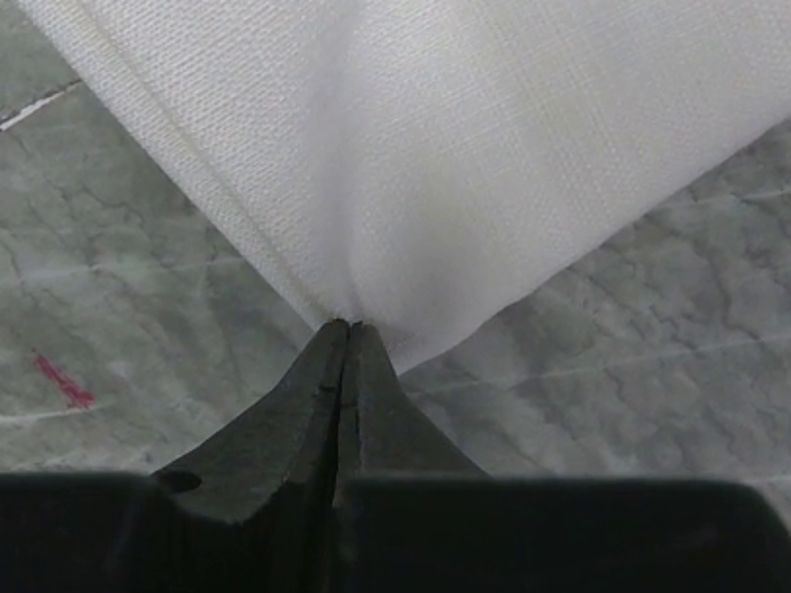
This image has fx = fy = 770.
### Tell me whether the cloth at <422, 30> is left or right of the end effector.
Right.

### What distance along the pointing axis separates the jaws from the cloth at <422, 30>? A rough figure will do.
0.03 metres.

